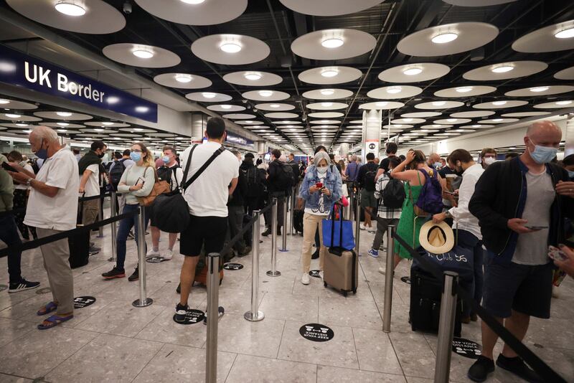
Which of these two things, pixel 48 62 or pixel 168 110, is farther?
pixel 168 110

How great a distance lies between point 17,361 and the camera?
7.41 feet

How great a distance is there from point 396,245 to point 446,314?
208 centimetres

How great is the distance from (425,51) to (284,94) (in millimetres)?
4974

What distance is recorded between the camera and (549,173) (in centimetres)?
198

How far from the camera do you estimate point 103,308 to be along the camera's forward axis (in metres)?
3.14

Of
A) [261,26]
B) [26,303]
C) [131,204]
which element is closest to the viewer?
[26,303]

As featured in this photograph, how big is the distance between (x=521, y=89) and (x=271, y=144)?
101 feet

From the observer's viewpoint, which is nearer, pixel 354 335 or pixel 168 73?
pixel 354 335

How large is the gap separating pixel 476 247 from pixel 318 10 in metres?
3.90

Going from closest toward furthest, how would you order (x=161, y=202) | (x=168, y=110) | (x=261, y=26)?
(x=161, y=202) → (x=261, y=26) → (x=168, y=110)

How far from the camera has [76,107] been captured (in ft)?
31.3

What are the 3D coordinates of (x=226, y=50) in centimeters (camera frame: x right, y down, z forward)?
(-122, -283, 577)

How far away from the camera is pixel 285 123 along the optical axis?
19000 millimetres

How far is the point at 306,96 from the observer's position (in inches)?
394

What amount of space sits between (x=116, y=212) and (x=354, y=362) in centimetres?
513

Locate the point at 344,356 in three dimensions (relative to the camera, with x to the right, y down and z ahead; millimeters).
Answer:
(480, 1386, 2420)

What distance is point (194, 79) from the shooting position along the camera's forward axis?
815cm

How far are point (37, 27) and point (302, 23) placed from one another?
17.4 ft

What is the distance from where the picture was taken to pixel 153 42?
7598 millimetres

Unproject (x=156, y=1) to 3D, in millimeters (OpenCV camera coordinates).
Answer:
(-1889, -2764, 4172)

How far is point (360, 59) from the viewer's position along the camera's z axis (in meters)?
9.52

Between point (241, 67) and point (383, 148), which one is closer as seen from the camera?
point (241, 67)
